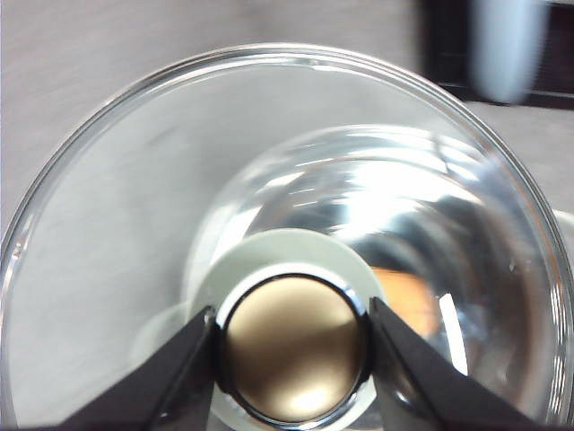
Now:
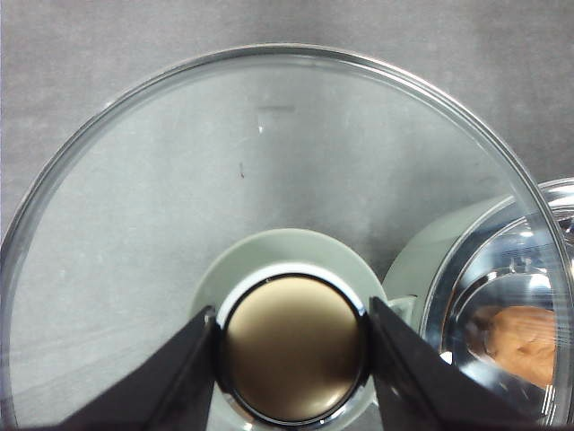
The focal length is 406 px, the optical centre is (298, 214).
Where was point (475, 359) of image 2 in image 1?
hidden
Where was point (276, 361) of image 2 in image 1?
moved
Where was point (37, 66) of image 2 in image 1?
out of view
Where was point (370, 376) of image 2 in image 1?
on the gripper
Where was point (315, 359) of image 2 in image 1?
moved
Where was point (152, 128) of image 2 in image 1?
out of view
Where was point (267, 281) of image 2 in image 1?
moved
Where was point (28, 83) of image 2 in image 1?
out of view
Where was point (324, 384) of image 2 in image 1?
moved
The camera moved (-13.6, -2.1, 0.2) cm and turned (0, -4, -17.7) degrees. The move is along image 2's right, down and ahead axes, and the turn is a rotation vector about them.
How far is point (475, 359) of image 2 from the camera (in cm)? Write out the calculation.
Match in image 1: hidden, so can't triangulate
Estimated depth ≈ 29.7 cm
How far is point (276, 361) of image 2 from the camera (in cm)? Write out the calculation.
Match in image 1: it moved, so can't triangulate
Estimated depth ≈ 10.2 cm
